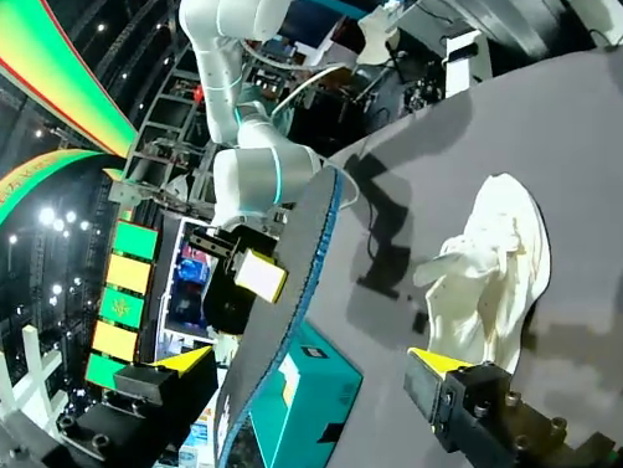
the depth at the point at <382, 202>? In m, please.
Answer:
0.595 meters
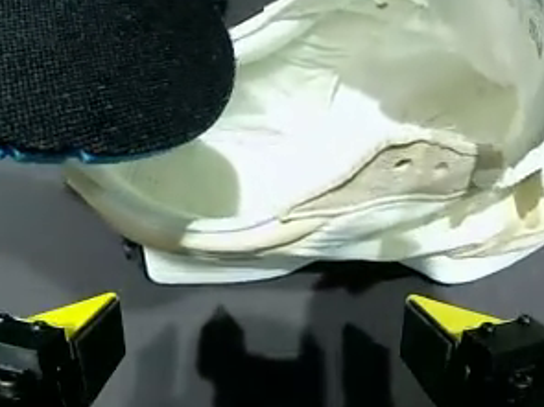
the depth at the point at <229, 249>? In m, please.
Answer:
0.125 meters
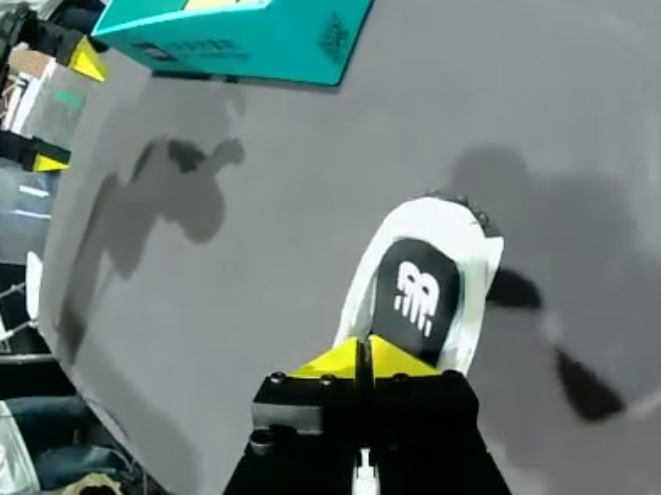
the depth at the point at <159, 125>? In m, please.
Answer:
0.471 meters
